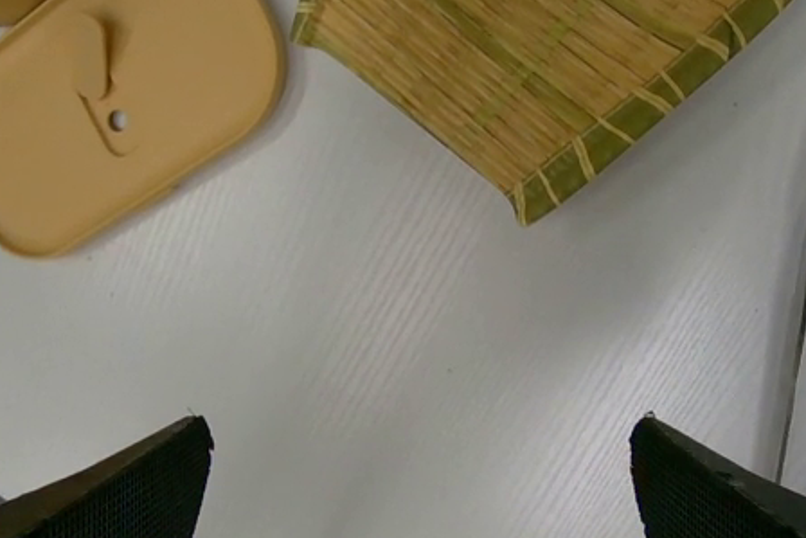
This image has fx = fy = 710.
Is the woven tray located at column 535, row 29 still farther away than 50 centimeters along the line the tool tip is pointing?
no
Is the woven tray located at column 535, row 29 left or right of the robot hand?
right
